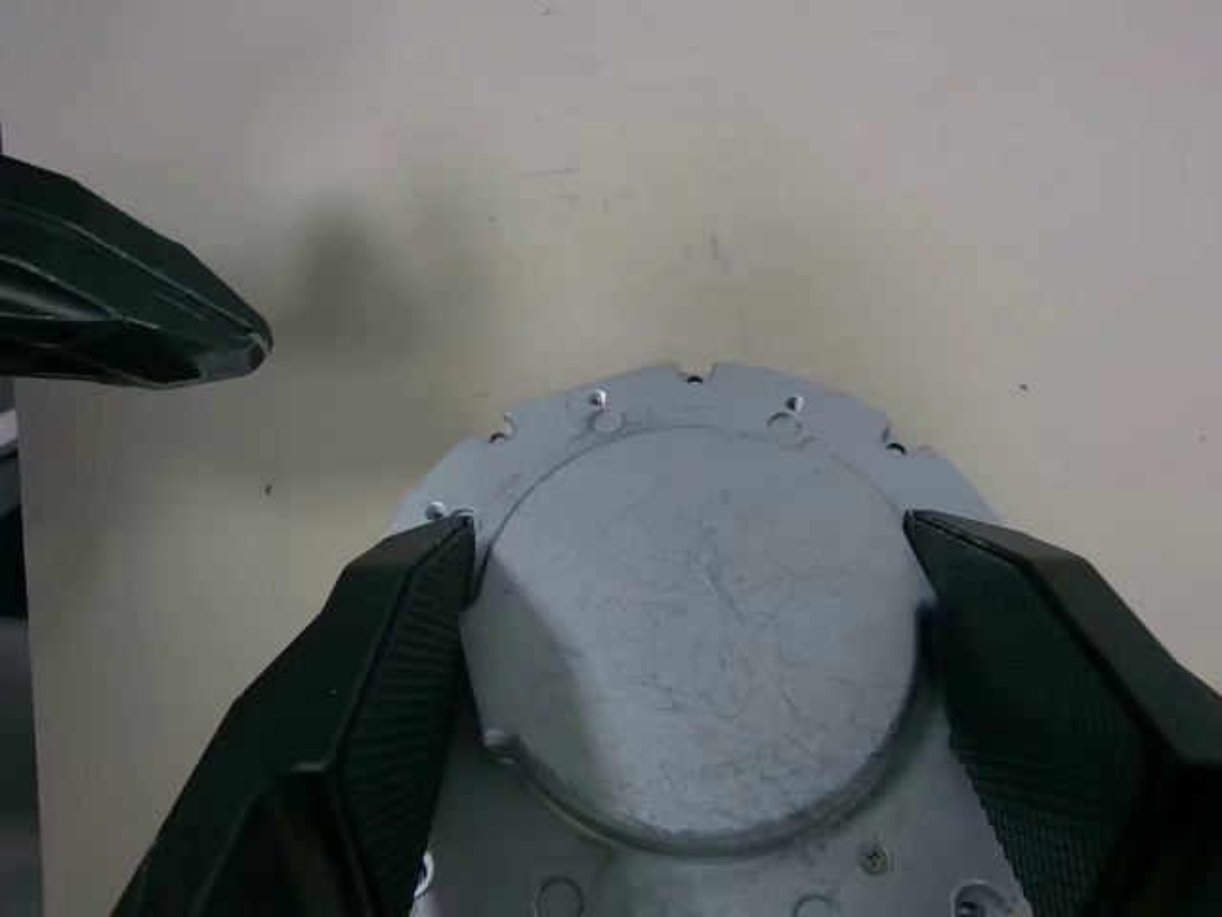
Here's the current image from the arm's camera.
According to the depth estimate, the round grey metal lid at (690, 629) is 8.9 centimetres from the camera.
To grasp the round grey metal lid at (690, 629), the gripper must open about 6.7 centimetres.
